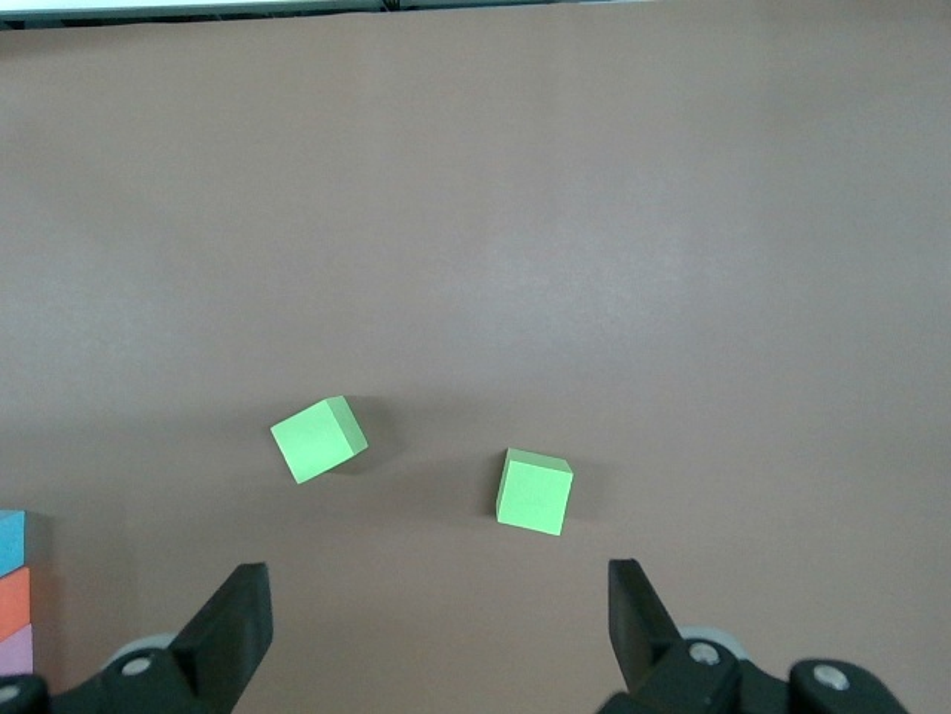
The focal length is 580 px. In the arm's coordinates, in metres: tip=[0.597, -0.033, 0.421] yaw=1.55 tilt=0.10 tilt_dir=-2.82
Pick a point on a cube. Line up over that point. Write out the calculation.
Cube: at (537, 482)
Where the gripper would land: (478, 407)
Error right in the picture ≈ 0.054 m
Error up in the picture ≈ -0.065 m
Picture right, in the arm's axes = (cos(yaw), sin(yaw)) = (cos(1.55), sin(1.55)) = (0.021, 1.000)
Picture up, in the arm's axes = (-sin(yaw), cos(yaw)) = (-1.000, 0.021)
Move = error right × picture right + error up × picture up = 0.054 × (0.021, 1.000) + (-0.065) × (-1.000, 0.021) = (0.066, 0.053) m
New position = tip + move = (0.597, -0.033) + (0.066, 0.053) = (0.663, 0.020) m
Length of the move = √(0.066² + 0.053²) = 0.085 m
Already lined up (within 0.02 m)? 0.085 ≥ 0.02, so no
